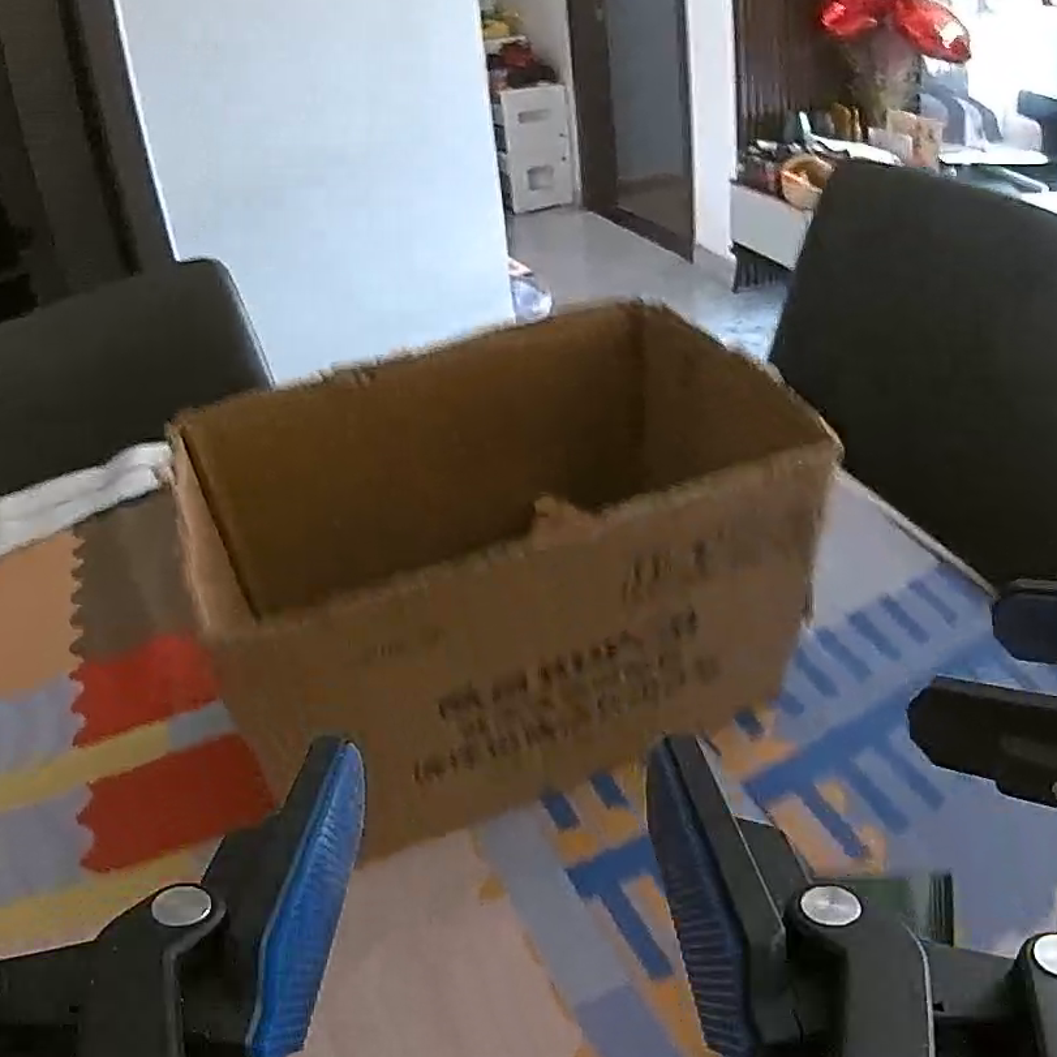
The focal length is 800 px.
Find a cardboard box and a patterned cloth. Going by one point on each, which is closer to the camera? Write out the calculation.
Cardboard box: at (510, 557), depth ≈ 24.2 cm
Patterned cloth: at (3, 757), depth ≈ 38.2 cm
Compare the depths: 24.2 < 38.2
Closer to the camera: cardboard box
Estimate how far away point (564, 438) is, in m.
0.406
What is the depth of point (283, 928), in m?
0.078
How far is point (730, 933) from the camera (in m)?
0.076
